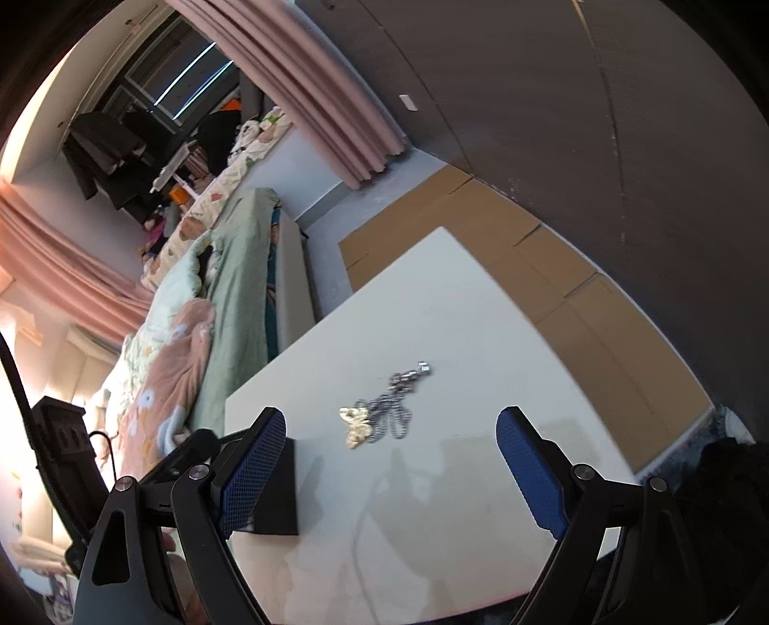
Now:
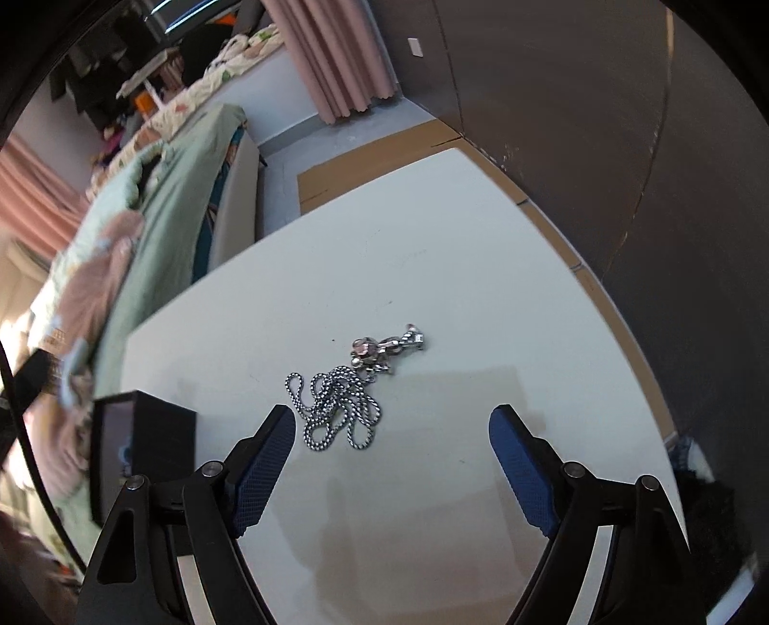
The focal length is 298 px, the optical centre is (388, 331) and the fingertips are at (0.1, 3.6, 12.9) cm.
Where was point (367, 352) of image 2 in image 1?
[397, 381]
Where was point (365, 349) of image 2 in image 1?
[395, 380]
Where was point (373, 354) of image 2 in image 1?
[400, 382]
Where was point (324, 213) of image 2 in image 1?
[372, 287]
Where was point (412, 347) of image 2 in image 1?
[423, 374]
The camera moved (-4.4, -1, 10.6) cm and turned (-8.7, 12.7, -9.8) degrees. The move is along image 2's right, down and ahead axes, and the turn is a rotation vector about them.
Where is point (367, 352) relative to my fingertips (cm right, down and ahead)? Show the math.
Same point in image 1: (397, 381)
Lens distortion: small
Corrected for the turn = (397, 381) rotated by (8.7, -12.7, 9.8) degrees = (326, 331)
Shift in x = 326 - 367 = -41 px
Pixels from centre = 326 - 388 = -62 px
Depth = (focal length * move right - pixels from centre * move ahead) / shift = (298 * (-4.4) - (-62) * 10.6) / (-41) = (-1311.2 - (-657.2)) / (-41) = -654 / (-41) = 16.0 cm
Right of the camera = (x - centre x) * depth / focal length = (367 - 388) * 16.0 / 298 = -1.1 cm
Down from the camera = (y - centre y) * depth / focal length = (352 - 331) * 16.0 / 298 = 1.1 cm
From the fingertips = (right, down, depth) - fingertips = (-1.1, 1.1, 16.0) - (0.1, 3.6, 12.9) = (-1.2, -2.5, 3.1) cm
Between the fingers? no
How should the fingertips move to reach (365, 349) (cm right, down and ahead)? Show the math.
Same point in image 1: (395, 380)
Lens distortion: small
Corrected for the turn = (395, 380) rotated by (8.7, -12.7, 9.8) degrees = (324, 330)
Shift in x = 324 - 365 = -41 px
Pixels from centre = 324 - 388 = -64 px
Depth = (focal length * move right - pixels from centre * move ahead) / shift = (298 * (-4.4) - (-64) * 10.6) / (-41) = (-1311.2 - (-678.4)) / (-41) = -632.8 / (-41) = 15.4 cm
Right of the camera = (x - centre x) * depth / focal length = (365 - 388) * 15.4 / 298 = -1.2 cm
Down from the camera = (y - centre y) * depth / focal length = (349 - 331) * 15.4 / 298 = 0.9 cm
From the fingertips = (right, down, depth) - fingertips = (-1.2, 0.9, 15.4) - (0.1, 3.6, 12.9) = (-1.3, -2.7, 2.5) cm
Between the fingers? no
